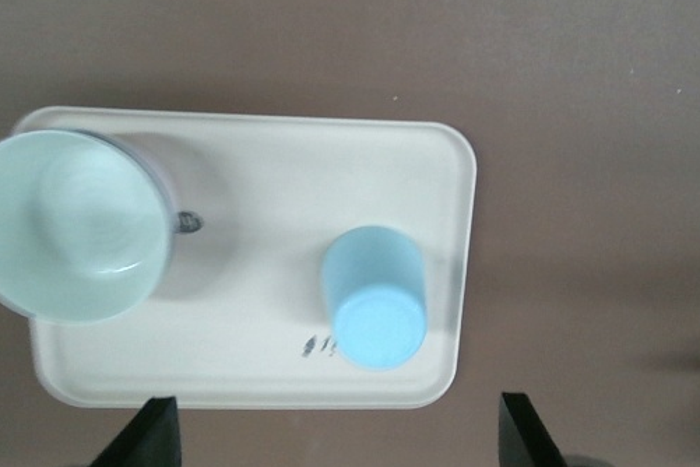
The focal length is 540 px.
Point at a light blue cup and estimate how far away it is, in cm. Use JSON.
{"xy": [375, 297], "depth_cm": 30.7}
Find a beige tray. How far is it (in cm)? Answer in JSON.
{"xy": [274, 160], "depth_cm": 36.5}
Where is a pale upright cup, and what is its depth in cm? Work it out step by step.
Pixel: (60, 225)
Edges: (62, 130), (62, 322)
Size in pixels = 322 - 130 = 192 px
True size ~ 11.7 cm
Distance from the camera = focal length * true size / size in pixels = 540 * 11.7 / 192 = 32.9 cm
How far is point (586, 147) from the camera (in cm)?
38.0
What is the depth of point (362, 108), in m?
0.361
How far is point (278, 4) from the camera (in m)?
0.340
